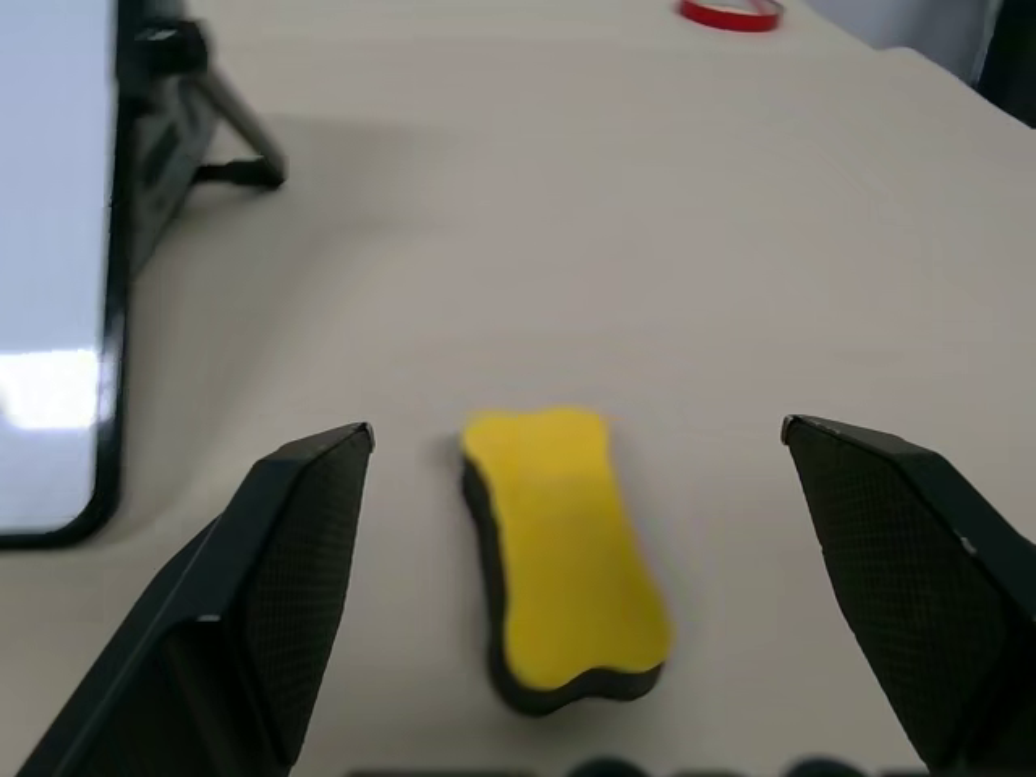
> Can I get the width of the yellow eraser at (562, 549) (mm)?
38
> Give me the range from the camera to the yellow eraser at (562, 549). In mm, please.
144
